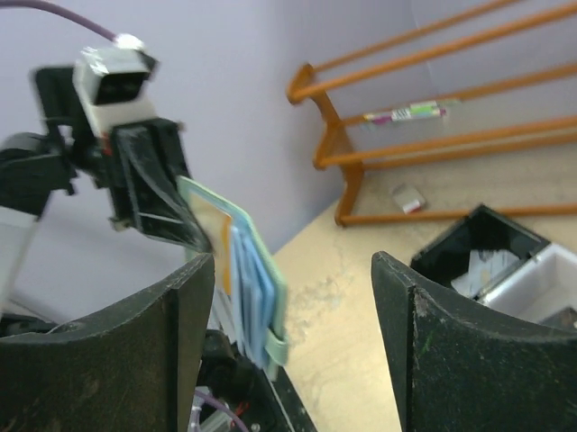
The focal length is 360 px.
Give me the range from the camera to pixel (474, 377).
Depth: 6.4 centimetres.
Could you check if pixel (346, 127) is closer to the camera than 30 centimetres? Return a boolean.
false
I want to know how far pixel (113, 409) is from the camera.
About 7.0 centimetres.
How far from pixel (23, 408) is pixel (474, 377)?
Estimated: 7.4 centimetres.
